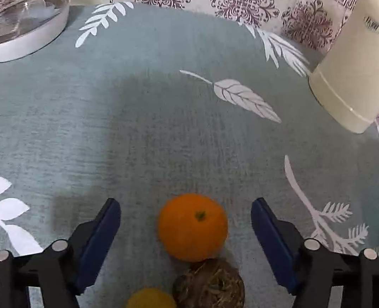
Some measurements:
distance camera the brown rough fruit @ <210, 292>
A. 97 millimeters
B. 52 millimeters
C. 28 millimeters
A
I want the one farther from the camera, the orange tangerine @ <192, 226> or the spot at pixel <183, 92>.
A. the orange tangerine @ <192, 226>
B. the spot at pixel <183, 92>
B
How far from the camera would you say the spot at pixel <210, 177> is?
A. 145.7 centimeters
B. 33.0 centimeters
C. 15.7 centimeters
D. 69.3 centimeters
C
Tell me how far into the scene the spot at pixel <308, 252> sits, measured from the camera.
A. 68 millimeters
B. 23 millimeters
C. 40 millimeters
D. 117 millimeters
A
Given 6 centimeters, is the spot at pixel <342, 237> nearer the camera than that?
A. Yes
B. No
B
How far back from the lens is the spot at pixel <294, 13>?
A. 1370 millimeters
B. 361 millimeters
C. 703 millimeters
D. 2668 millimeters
B
